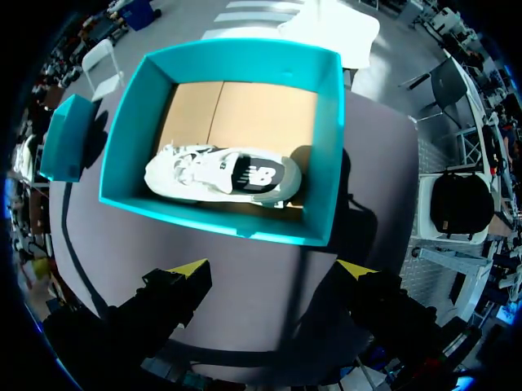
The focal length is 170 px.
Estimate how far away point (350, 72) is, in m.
1.07
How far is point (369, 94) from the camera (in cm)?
112.1
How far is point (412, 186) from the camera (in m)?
0.34
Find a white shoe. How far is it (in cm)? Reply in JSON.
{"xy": [221, 173], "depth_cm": 21.3}
